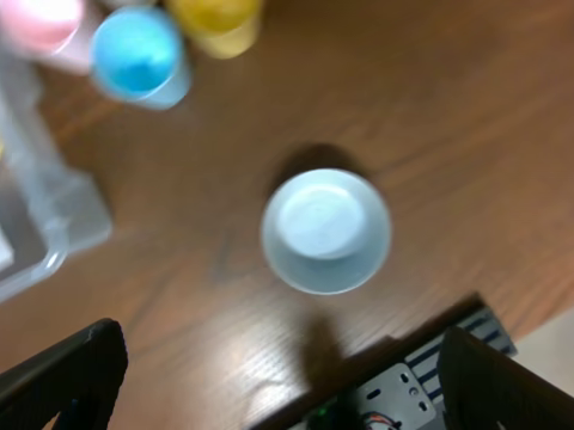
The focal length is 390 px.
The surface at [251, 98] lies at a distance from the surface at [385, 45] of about six inches.
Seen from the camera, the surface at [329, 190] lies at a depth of sixteen inches.
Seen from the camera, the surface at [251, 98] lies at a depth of sixteen inches.
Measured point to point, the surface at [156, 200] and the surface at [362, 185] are nine inches apart.
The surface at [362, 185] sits sixteen inches from the camera.
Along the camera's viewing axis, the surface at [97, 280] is seventeen inches out.
